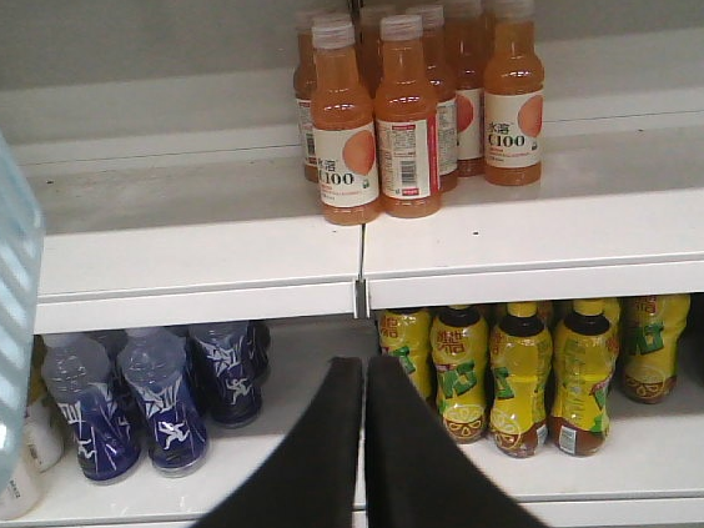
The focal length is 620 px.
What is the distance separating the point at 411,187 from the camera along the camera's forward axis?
632mm

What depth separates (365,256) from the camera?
0.59 meters

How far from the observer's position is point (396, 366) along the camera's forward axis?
0.11 m

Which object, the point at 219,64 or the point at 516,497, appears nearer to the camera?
the point at 516,497

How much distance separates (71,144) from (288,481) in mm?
903

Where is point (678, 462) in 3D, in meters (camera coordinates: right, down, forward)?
(0.370, 0.225, 0.704)

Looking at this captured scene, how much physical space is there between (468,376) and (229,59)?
1.651 feet

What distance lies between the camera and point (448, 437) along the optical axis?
86mm

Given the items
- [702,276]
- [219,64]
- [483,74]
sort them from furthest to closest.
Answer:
[219,64] → [483,74] → [702,276]

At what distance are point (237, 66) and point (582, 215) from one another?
47.6 centimetres

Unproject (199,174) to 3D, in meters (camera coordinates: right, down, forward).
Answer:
(-0.204, -0.120, 0.828)

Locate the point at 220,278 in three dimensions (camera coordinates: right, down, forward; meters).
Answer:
(-0.123, 0.014, 0.578)

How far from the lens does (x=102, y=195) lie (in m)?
0.79

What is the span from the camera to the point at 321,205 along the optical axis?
0.70 m

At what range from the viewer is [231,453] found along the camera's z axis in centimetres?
79.4

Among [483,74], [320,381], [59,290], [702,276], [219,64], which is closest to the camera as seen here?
[702,276]

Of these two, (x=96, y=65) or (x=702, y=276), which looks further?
(x=96, y=65)

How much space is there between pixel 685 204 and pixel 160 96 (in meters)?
0.65

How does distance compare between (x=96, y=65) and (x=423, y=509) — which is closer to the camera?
(x=423, y=509)

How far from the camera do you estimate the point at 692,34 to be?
0.76 meters

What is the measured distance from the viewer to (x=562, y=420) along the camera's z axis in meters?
0.71

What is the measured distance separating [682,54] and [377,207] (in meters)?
0.46

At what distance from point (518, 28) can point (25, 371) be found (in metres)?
0.56
